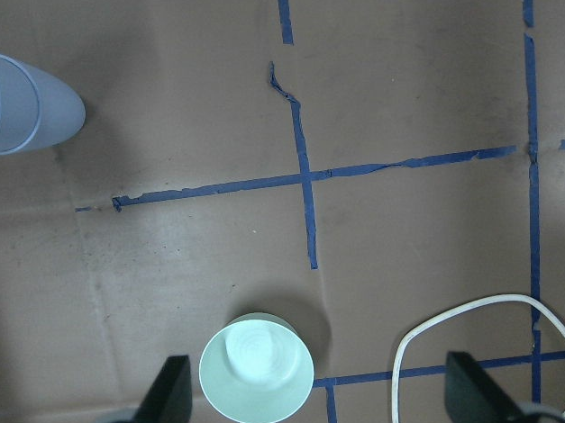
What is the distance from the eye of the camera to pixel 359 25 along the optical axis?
0.41 m

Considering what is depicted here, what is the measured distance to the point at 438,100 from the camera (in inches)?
16.51

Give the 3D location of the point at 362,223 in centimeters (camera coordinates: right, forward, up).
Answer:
(8.6, 44.5, -1.3)

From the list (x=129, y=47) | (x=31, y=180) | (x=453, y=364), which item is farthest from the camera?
(x=31, y=180)

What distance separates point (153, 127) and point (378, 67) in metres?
0.24

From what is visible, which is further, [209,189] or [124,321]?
[124,321]

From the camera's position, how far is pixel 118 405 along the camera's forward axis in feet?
1.62

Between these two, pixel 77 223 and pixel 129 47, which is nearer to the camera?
pixel 129 47

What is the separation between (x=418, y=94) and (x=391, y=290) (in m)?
0.21

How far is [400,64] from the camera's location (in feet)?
1.36

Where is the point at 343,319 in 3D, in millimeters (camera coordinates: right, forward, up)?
(69, 466, -121)

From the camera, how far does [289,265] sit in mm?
456

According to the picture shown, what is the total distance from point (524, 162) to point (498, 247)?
9.3 centimetres

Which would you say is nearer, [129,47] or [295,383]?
[129,47]

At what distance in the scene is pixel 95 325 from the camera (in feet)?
1.56

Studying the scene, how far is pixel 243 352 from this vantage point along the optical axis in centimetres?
47.1

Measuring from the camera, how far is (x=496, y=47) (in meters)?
0.41

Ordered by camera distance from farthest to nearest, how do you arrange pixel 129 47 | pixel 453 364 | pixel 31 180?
pixel 31 180 → pixel 129 47 → pixel 453 364

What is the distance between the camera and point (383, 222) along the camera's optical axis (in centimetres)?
44.4

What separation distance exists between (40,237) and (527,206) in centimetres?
52.6

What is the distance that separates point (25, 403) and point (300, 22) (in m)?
0.53

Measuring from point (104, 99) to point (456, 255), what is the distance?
15.96 inches

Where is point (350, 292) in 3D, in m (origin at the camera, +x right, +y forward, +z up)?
(0.076, 0.460, -0.089)
